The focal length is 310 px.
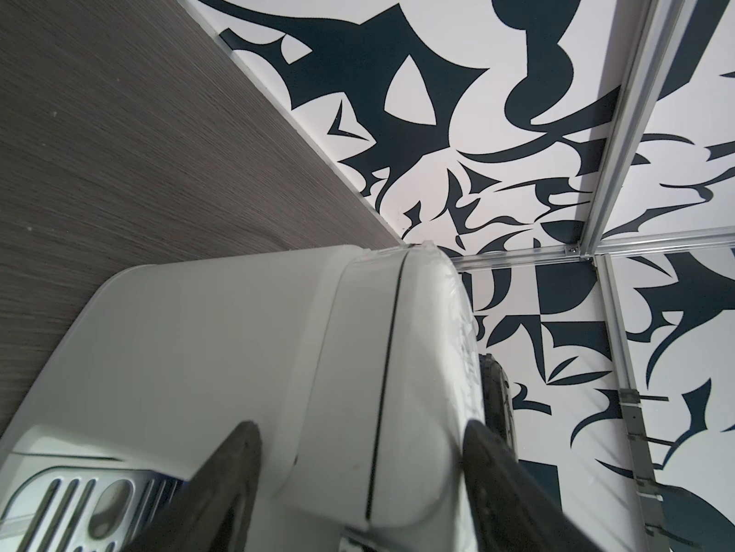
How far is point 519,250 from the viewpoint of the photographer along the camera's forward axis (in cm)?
88.5

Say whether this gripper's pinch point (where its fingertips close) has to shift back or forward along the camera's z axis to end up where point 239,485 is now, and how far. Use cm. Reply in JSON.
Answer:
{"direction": "back", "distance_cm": 1.8}

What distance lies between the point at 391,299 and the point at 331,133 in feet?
1.408

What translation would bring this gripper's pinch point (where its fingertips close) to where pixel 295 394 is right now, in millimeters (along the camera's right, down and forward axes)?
(-21, -10, 9)

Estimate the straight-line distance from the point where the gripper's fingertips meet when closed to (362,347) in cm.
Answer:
2.6

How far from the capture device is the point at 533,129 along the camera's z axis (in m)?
0.469

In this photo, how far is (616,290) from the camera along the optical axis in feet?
2.550

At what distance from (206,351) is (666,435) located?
3.062 ft

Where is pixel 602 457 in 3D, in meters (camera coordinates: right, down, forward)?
(0.520, 0.376, 0.721)

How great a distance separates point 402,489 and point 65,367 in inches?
7.98

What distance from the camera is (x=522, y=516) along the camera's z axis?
2.63 inches

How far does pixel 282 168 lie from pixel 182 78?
13.8 cm

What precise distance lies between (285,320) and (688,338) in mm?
944

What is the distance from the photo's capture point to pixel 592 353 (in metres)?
0.774

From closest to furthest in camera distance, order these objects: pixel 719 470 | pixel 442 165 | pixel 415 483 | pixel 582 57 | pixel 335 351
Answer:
pixel 415 483, pixel 335 351, pixel 582 57, pixel 442 165, pixel 719 470

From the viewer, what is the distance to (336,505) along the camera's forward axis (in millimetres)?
86

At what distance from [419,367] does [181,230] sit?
0.814ft

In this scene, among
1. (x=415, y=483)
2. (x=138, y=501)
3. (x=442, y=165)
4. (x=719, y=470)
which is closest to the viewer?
(x=415, y=483)

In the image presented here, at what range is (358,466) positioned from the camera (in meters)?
0.089

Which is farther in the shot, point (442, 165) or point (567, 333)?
point (567, 333)

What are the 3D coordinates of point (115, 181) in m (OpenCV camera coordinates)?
(-0.185, -0.065, 0.215)

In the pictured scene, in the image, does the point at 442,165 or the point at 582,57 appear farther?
the point at 442,165

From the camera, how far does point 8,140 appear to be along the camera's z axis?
16.7 cm

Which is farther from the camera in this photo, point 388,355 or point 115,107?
point 115,107

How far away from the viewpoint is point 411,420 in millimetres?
91

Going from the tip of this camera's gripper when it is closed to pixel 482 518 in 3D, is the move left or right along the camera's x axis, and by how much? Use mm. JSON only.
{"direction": "right", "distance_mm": 34}

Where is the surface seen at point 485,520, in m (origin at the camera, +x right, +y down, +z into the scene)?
(0.031, 0.060, 0.084)
